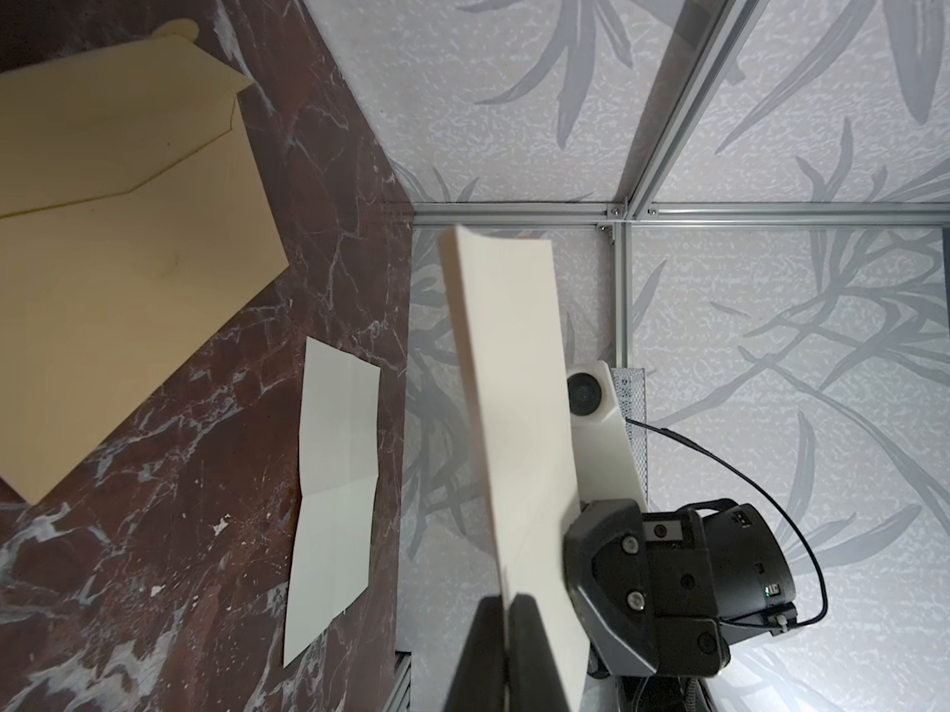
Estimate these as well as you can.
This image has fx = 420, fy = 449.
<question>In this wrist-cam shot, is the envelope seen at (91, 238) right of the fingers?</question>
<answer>No.</answer>
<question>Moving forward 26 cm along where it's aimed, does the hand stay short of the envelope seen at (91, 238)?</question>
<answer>No.</answer>
